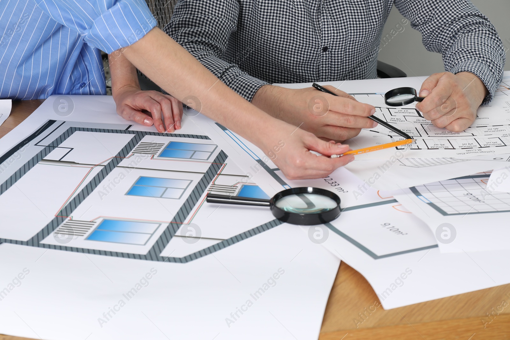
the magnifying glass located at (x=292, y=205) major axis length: 17cm
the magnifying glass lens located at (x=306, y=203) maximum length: 8cm
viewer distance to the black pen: 94cm
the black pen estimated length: 17cm
